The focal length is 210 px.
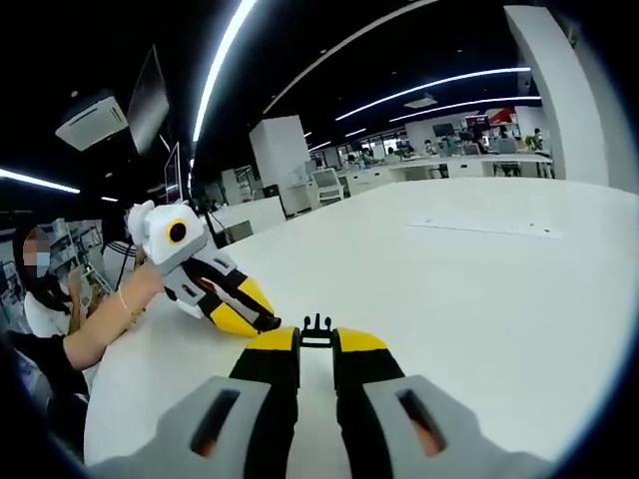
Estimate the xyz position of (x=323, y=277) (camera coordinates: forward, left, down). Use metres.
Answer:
(0.275, -0.007, 0.053)

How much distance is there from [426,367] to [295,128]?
551.6 centimetres

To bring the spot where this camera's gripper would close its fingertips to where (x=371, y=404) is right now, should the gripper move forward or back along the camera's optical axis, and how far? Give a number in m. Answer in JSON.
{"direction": "back", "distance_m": 0.082}

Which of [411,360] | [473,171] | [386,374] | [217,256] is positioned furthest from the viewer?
[473,171]

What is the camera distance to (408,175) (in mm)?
2759

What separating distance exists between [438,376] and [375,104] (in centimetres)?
564.8

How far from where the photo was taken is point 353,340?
95mm

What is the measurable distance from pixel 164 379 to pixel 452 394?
0.813 feet

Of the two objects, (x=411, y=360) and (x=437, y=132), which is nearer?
(x=411, y=360)

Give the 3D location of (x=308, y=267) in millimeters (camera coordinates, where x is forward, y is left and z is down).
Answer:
(320, 16, 46)

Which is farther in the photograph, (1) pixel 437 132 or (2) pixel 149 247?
(1) pixel 437 132

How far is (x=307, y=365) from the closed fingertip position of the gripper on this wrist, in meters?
0.051

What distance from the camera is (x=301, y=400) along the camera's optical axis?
0.111 metres

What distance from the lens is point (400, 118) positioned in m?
4.557

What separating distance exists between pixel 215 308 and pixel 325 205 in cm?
342.7

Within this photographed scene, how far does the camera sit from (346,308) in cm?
20.2

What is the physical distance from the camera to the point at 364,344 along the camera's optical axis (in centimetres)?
8.9

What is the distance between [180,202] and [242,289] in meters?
0.678

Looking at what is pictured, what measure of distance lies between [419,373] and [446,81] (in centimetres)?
537.5

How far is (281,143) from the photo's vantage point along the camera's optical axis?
15.244 feet

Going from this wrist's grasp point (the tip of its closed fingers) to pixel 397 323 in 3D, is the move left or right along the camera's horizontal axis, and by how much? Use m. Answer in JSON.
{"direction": "right", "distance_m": 0.056}

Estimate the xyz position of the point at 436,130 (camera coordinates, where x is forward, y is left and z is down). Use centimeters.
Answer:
(430.7, -307.2, -280.2)

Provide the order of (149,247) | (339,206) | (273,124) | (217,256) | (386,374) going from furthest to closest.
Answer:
(273,124) → (339,206) → (217,256) → (149,247) → (386,374)

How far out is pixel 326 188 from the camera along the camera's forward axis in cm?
339.0

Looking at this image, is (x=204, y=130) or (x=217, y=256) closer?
(x=217, y=256)

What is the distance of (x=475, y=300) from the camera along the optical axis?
0.145 metres

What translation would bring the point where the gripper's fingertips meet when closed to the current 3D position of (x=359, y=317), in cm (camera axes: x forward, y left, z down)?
(5.5, -2.7, 1.9)
